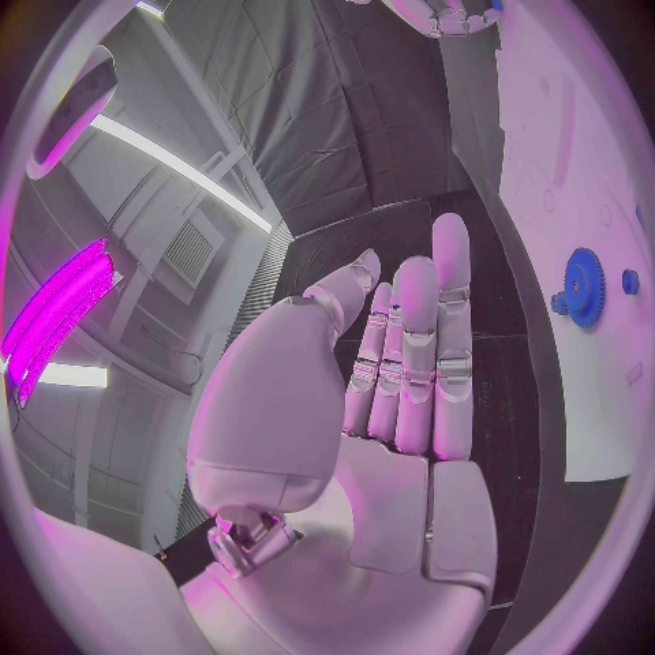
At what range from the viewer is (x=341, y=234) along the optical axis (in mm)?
1208

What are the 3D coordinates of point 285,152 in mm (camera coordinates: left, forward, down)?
(303, 1009, -959)

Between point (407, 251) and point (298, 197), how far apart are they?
886 millimetres

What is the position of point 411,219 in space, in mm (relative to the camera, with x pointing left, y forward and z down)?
(-480, 968, -529)

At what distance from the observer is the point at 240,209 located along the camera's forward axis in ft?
4.738

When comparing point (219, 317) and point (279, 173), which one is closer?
point (279, 173)

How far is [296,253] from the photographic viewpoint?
137.3 centimetres

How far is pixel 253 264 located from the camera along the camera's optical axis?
1813mm

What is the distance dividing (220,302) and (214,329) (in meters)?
0.256

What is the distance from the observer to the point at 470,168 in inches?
12.68

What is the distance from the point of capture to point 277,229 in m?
1.799

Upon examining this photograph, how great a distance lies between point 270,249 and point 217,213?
81.1cm

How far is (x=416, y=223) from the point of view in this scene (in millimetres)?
936

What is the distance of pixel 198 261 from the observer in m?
1.519

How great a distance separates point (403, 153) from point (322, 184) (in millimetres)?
564

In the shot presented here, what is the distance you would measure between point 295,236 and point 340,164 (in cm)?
68.2

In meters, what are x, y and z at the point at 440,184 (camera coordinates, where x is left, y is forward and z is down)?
(-0.666, 0.882, -0.708)

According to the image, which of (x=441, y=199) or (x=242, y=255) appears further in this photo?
(x=242, y=255)

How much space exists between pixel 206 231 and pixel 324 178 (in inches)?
52.67

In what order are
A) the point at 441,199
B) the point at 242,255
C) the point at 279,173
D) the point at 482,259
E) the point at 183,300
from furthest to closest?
the point at 242,255 > the point at 183,300 > the point at 279,173 > the point at 441,199 > the point at 482,259

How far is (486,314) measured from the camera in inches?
24.02

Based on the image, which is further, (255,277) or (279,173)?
(255,277)

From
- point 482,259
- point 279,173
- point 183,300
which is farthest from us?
point 183,300
